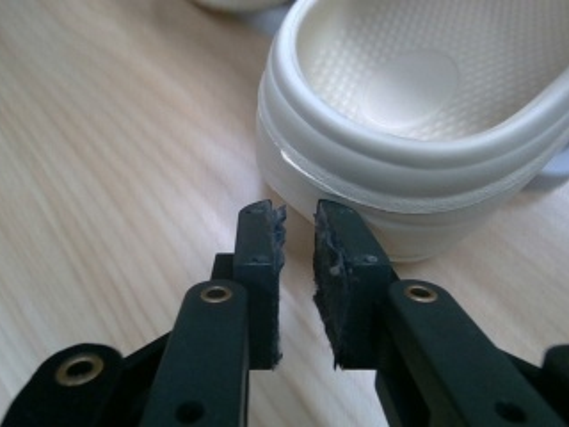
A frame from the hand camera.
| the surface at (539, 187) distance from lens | 16 centimetres |
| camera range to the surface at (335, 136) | 9 centimetres |
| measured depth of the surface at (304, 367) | 13 centimetres |
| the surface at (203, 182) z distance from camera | 16 centimetres |
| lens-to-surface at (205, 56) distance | 19 centimetres |
